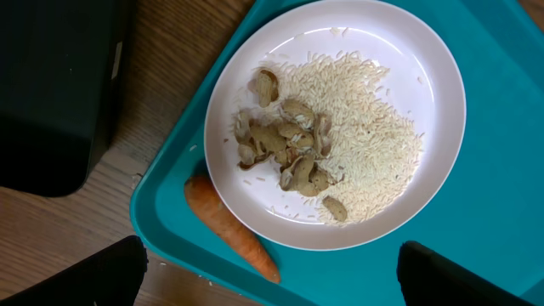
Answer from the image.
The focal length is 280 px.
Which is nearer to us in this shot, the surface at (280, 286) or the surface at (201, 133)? That's the surface at (201, 133).
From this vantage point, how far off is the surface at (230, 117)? 197 mm, roughly.
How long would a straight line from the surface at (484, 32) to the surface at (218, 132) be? I'd say 203 mm.
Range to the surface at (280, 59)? About 187 mm.
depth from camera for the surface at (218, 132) Its depth is about 196 mm.
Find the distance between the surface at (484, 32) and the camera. About 195 mm from the camera.
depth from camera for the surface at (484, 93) Estimated at 212 mm.
